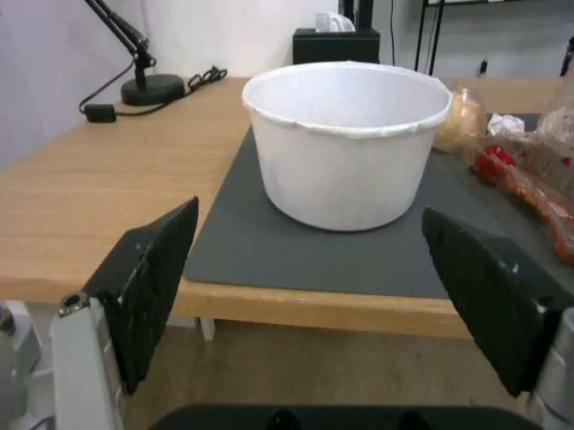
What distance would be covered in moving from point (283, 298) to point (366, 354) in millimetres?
984

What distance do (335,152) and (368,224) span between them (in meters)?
0.08

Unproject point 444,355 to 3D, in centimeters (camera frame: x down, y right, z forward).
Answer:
(40.0, 60.2, 110.0)

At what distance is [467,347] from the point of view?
1123 mm

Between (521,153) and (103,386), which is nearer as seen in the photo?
(103,386)

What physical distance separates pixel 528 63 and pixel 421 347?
281.7cm

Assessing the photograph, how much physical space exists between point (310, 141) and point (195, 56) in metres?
0.70

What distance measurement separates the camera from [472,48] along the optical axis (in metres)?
2.74

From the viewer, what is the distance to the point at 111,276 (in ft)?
0.26

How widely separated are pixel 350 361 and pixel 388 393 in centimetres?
15.6

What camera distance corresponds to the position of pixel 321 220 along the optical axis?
0.29 m

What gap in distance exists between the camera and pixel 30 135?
3.031 feet

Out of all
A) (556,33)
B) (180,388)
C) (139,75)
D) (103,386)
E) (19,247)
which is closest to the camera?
(103,386)

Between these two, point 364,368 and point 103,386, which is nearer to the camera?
point 103,386

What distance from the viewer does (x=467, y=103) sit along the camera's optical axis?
0.40m

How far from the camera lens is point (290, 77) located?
0.40 metres

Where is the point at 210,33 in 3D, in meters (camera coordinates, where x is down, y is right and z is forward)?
(-0.375, -0.209, 0.791)

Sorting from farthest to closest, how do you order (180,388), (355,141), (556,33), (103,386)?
(556,33) → (180,388) → (355,141) → (103,386)

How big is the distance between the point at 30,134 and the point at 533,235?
1.26 metres

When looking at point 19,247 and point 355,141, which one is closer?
point 355,141

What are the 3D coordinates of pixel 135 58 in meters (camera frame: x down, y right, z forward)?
(-0.271, -0.347, 0.661)

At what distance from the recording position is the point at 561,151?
0.34 meters

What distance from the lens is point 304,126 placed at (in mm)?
242
